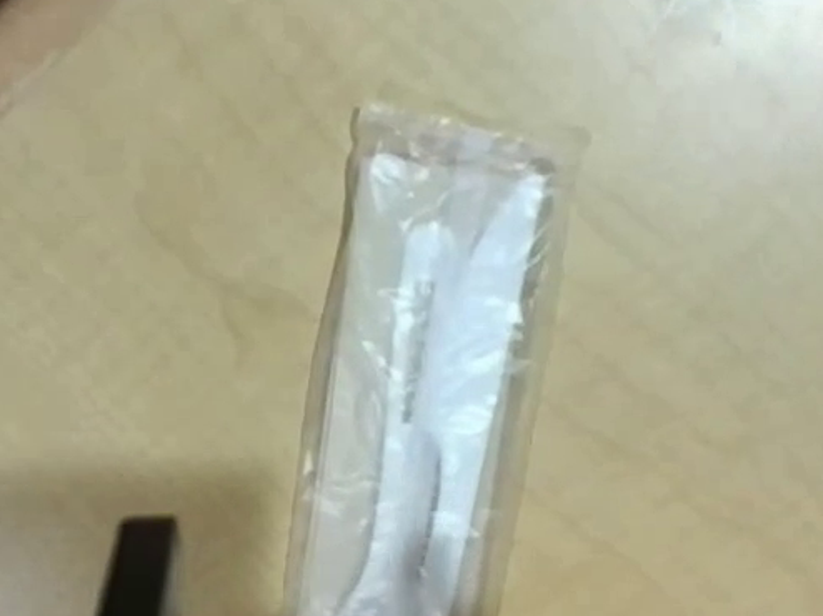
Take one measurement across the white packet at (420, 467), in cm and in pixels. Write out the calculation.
Real size ≈ 5.7 cm
Endpoints: (301, 448), (518, 484)
Apparent size = √((518 − 301)² + (484 − 448)²) = 220 px
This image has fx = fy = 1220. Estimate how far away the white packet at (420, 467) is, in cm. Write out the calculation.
Distance from the camera = focal length × real size / apparent size = 1220 × 5.7 / 220 = 31.6 cm
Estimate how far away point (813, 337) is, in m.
0.30
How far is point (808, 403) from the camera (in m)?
0.31
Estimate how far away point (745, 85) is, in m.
0.29
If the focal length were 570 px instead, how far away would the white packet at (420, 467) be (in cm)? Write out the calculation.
Distance from the camera = focal length × real size / apparent size = 570 × 5.7 / 220 = 14.8 cm
